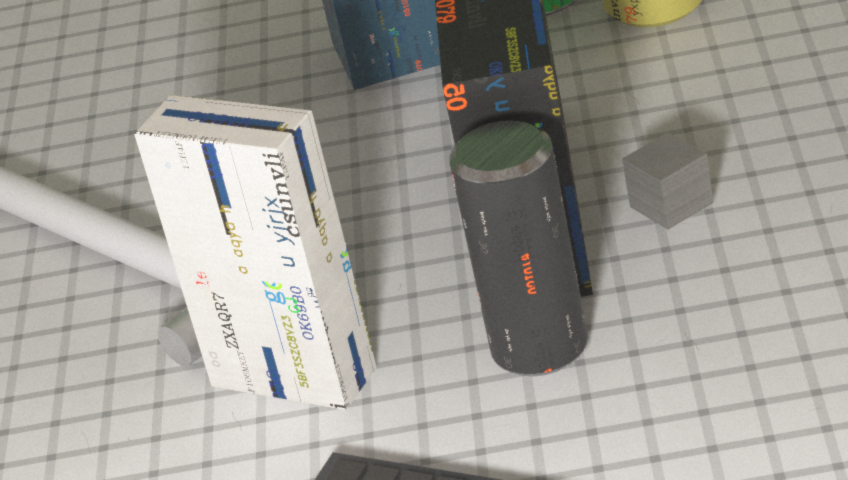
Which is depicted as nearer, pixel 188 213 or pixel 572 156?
pixel 188 213

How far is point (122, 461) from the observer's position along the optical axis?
50.32 inches

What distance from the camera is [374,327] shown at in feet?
4.374

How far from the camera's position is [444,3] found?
1307 millimetres

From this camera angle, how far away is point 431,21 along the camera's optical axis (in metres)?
1.530

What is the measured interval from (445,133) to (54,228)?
24.7 cm

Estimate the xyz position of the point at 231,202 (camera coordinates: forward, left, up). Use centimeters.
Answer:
(121.8, 9.8, 1.9)

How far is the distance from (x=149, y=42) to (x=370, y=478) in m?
0.537

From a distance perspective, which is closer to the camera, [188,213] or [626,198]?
[188,213]

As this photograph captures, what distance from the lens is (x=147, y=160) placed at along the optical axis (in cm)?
122.8

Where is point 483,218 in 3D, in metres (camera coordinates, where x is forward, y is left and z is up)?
(1.211, -0.030, 0.011)

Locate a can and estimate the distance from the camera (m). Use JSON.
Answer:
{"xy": [519, 247], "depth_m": 1.217}

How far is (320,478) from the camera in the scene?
121.5cm

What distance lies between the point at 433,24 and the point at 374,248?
20.1cm

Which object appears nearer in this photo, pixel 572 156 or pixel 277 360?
pixel 277 360

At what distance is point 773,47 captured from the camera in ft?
4.894

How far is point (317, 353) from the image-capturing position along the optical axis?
4.132 ft

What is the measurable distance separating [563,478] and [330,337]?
0.481ft

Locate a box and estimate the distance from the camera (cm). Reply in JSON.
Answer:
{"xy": [258, 248], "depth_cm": 123.0}
